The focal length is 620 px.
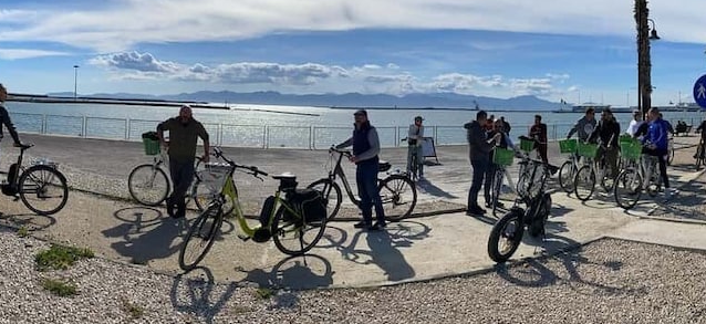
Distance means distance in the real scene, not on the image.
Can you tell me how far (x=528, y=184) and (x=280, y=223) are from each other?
494 cm

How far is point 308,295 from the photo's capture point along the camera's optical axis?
18.0 ft

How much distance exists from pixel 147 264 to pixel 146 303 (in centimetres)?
117

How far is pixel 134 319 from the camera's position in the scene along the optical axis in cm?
461

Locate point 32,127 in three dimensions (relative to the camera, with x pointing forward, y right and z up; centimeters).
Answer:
(2696, -1469, 156)

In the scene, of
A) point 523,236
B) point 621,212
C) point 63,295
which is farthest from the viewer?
point 621,212

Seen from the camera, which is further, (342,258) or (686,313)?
(342,258)

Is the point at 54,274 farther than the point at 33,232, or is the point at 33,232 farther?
the point at 33,232

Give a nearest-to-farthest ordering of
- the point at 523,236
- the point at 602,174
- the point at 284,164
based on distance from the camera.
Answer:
the point at 523,236
the point at 602,174
the point at 284,164

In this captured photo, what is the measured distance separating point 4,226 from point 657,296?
6900mm

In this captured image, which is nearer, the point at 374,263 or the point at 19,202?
the point at 374,263

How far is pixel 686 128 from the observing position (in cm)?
4027

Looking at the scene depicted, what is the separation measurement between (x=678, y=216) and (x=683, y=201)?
1844mm

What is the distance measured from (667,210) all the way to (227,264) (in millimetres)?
7676

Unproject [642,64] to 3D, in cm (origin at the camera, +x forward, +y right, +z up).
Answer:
(2424, 1046, 358)

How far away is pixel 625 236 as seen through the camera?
8.25 m

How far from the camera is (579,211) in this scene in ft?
33.3

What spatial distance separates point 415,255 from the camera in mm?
7013

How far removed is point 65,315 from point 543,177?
6.91 m

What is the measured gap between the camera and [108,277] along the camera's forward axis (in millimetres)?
5511

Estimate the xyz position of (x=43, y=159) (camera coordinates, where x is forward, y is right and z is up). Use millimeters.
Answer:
(8051, -4219, 24)

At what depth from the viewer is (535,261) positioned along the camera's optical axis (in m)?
6.92

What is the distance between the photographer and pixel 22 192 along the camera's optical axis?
7725mm
